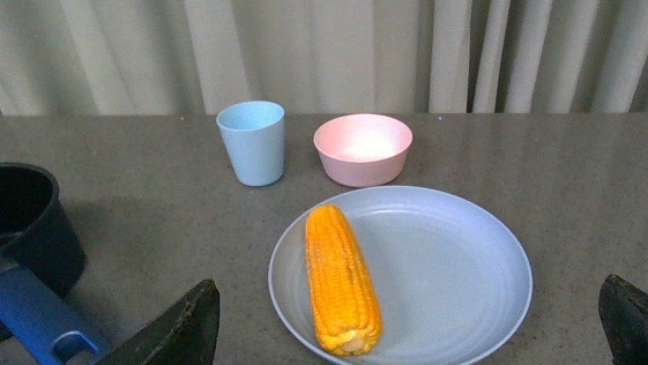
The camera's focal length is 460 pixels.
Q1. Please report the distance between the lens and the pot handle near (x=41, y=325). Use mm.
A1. Its depth is about 270 mm.

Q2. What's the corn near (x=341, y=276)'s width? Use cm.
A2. Around 5.1 cm, I'd say.

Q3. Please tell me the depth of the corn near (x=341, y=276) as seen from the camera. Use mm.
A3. Depth: 360 mm.

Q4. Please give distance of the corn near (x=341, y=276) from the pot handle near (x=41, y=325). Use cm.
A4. Looks like 19.5 cm.

